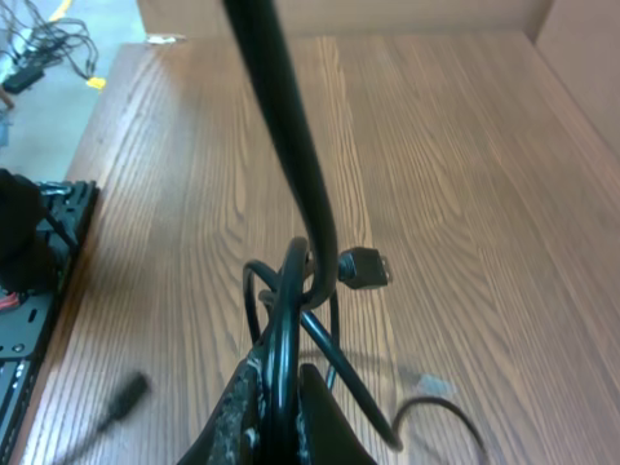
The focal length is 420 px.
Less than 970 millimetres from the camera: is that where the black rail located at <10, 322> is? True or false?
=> true
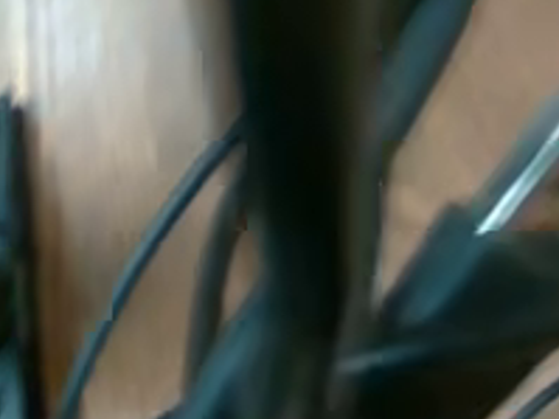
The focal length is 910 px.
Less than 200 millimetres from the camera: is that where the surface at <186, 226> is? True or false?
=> false
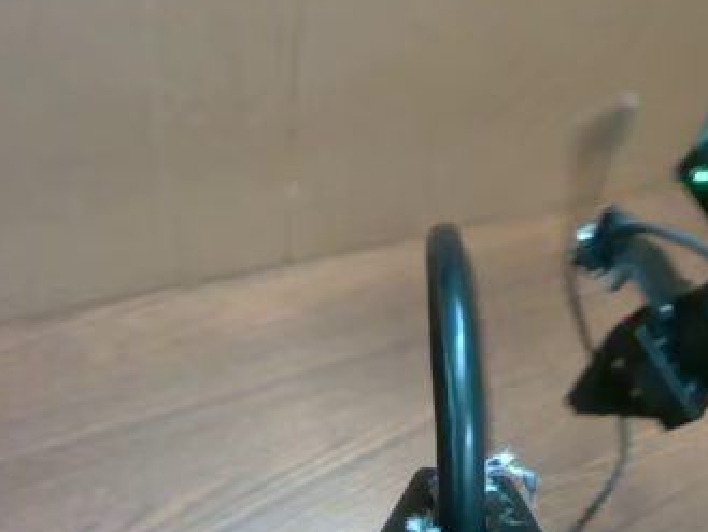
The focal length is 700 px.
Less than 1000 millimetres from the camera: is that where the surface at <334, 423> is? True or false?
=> true
